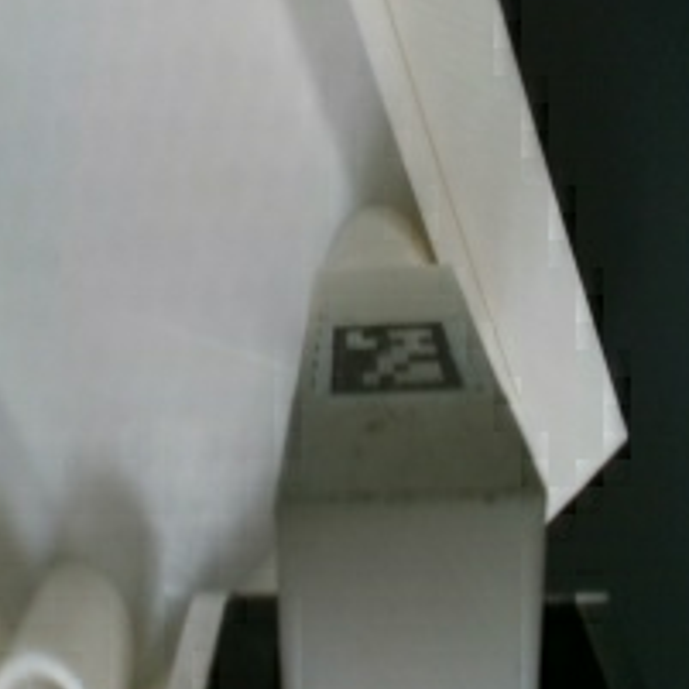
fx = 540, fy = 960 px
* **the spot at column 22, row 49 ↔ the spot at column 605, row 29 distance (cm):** 15.5
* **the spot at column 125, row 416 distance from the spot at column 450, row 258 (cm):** 10.1
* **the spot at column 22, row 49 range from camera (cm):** 14.6
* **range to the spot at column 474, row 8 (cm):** 11.7
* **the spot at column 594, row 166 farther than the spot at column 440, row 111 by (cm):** 2.9
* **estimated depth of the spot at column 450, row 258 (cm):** 12.7
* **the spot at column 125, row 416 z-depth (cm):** 16.5
